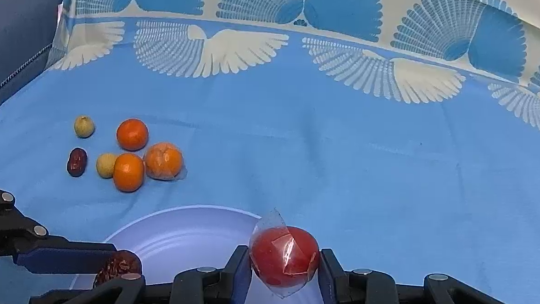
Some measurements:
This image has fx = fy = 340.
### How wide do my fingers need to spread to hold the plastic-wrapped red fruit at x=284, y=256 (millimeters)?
34 mm

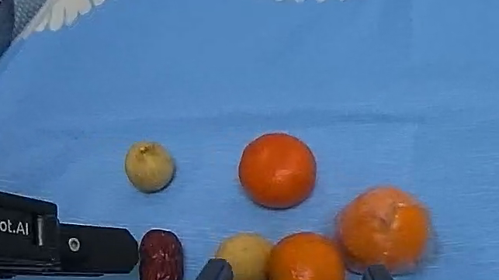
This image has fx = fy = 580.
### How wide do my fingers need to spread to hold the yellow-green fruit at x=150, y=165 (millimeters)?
28 mm

